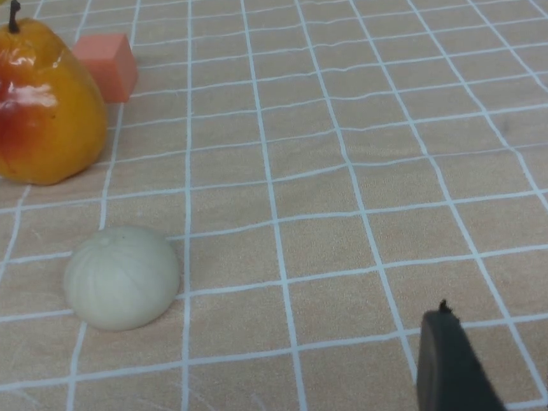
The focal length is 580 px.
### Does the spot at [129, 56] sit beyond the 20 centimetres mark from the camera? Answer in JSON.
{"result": true}

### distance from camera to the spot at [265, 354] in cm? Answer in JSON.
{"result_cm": 25.2}

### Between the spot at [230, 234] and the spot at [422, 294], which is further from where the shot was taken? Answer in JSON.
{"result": "spot at [230, 234]"}

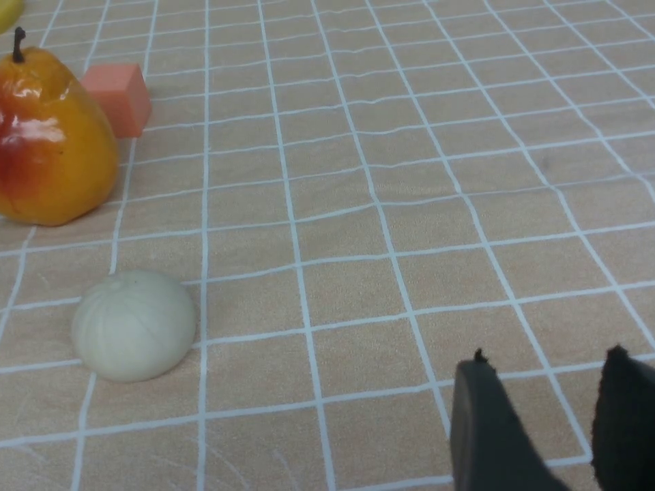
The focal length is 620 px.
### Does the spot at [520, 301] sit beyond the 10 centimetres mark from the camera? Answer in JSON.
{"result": true}

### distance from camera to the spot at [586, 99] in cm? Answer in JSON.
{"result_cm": 41.6}

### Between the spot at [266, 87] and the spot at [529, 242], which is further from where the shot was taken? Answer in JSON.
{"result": "spot at [266, 87]"}

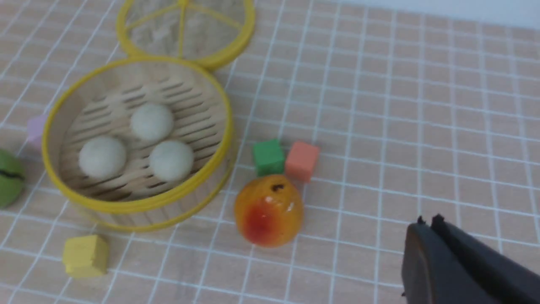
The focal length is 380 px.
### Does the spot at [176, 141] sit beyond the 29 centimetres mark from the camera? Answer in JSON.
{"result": true}

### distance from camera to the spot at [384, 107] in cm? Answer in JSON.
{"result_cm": 56.9}

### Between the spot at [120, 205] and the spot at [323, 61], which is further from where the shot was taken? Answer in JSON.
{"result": "spot at [323, 61]"}

